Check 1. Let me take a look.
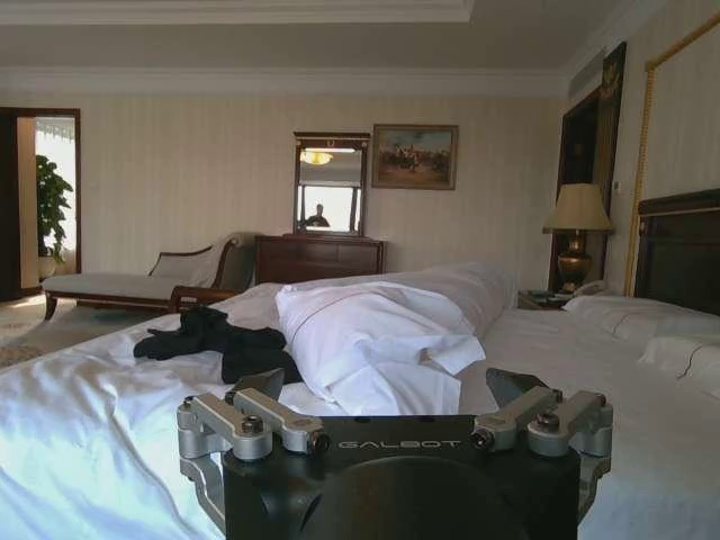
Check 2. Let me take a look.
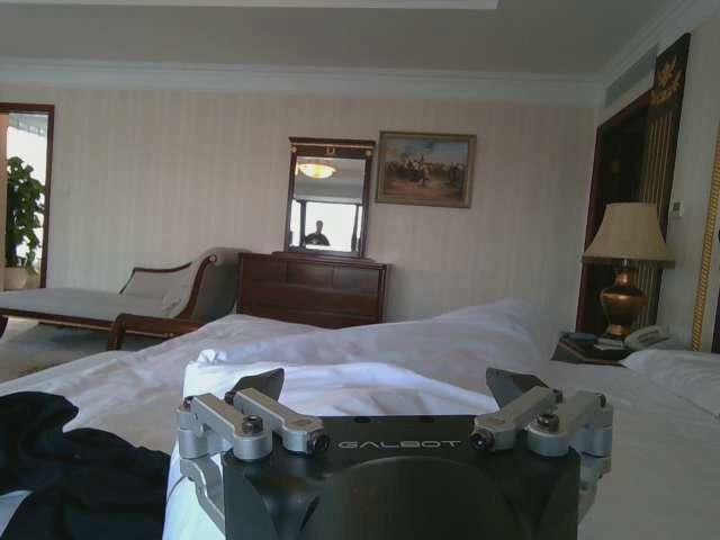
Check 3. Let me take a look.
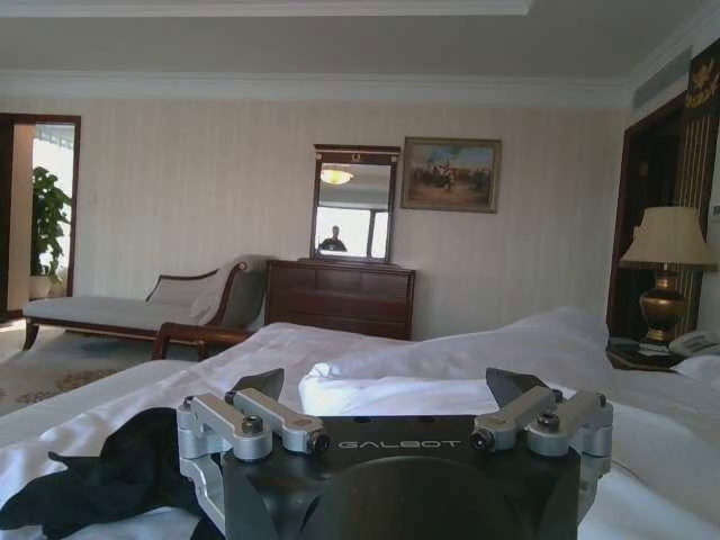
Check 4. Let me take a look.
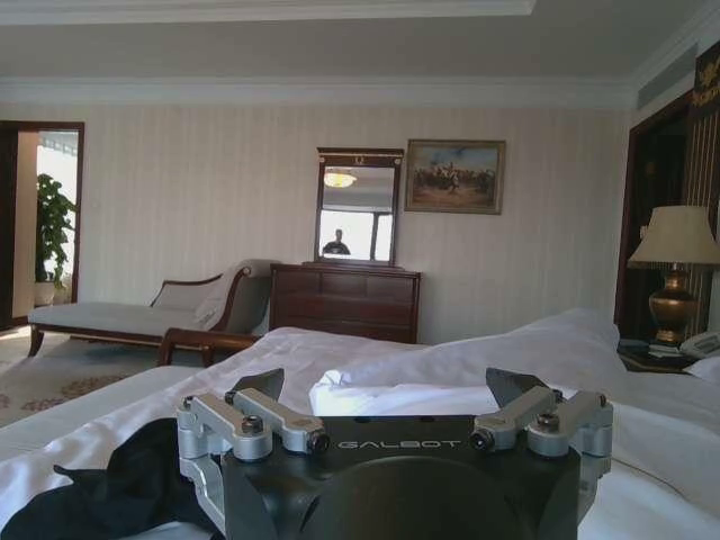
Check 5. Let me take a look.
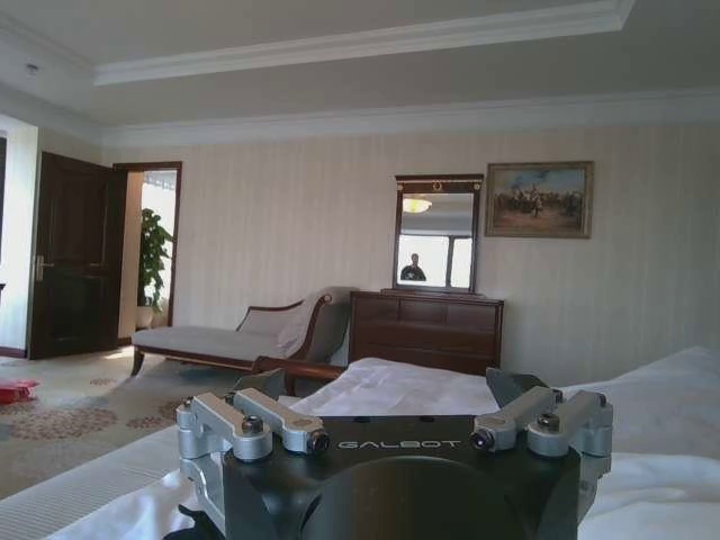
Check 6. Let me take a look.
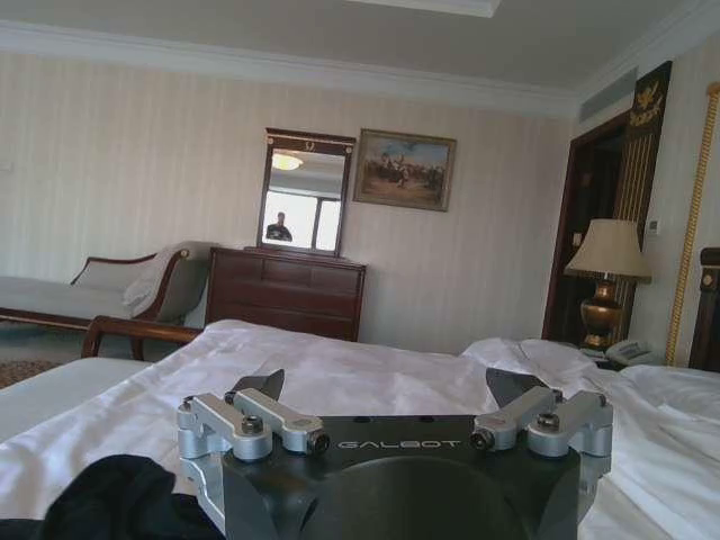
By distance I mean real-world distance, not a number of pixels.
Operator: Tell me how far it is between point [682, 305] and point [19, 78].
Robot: Close to 4.91 m.
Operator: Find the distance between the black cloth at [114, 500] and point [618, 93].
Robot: 3.54 m or so.
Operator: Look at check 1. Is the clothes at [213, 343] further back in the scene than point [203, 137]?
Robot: No
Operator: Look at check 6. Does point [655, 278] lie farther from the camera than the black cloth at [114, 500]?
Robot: Yes
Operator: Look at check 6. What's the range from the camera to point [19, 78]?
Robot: I'd estimate 3.61 m.
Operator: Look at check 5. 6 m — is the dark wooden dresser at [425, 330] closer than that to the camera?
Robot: Yes
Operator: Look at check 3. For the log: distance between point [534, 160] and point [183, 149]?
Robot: Roughly 3.04 m in a straight line.
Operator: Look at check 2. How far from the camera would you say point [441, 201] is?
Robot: Roughly 3.68 m from the viewpoint.
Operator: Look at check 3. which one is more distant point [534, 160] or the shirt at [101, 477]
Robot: The more distant is point [534, 160].
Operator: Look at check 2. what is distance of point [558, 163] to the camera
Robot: Somewhere near 3.55 m.
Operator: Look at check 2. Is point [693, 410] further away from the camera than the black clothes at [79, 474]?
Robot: Yes
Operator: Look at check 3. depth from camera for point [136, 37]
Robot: Close to 3.28 m.
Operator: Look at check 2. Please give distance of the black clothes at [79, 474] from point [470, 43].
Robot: Approximately 3.40 m.
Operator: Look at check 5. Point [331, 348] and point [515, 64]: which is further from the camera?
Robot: It would be point [331, 348].
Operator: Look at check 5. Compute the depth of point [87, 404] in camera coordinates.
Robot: Estimated at 2.96 m.
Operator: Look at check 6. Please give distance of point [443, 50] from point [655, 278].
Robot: It's about 2.07 m.
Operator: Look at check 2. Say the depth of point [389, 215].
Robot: Somewhere near 3.74 m.
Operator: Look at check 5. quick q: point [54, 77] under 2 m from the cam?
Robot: No
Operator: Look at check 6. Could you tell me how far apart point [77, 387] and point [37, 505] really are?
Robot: Looks like 0.97 m.
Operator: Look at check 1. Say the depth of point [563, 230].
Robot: 2.84 m or so.
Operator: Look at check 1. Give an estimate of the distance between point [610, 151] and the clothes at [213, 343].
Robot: The distance is about 2.92 m.
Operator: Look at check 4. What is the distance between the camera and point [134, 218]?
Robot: Maybe 4.07 m.
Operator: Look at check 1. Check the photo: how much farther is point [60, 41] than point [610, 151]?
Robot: By about 0.83 m.
